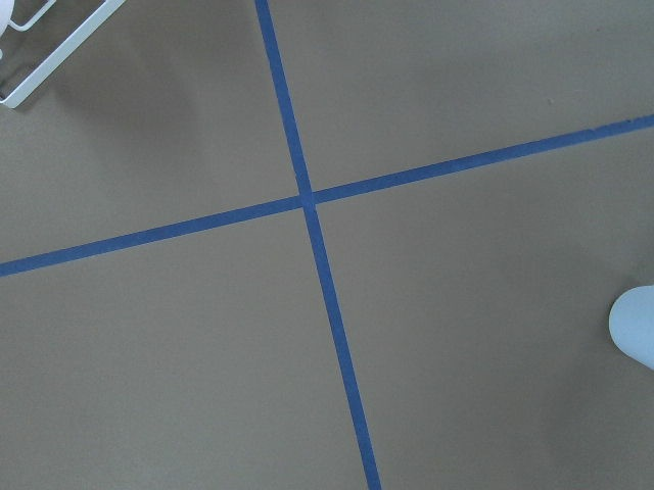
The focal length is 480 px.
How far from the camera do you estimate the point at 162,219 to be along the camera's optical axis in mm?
367

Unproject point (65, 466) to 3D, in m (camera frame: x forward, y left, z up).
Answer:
(0.363, 0.201, -0.168)

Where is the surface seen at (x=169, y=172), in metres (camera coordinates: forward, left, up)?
(0.367, 0.122, 0.059)

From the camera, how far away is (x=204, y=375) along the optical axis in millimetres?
367

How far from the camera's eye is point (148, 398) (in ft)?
1.200

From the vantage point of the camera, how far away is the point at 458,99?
1.230ft

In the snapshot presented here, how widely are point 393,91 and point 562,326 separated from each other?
0.750 ft

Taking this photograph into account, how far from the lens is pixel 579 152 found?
378 mm

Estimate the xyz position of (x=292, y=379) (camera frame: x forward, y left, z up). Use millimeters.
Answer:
(369, 27, -102)

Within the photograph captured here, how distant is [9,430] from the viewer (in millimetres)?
362

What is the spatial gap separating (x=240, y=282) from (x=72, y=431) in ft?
0.565

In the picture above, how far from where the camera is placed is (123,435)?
1.197ft

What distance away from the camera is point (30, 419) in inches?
14.28

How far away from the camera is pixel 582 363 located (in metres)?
0.377

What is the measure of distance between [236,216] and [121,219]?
88 millimetres

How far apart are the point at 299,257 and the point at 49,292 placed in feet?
0.635

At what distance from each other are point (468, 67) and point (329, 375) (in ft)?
0.871

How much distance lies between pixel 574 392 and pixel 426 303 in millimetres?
138
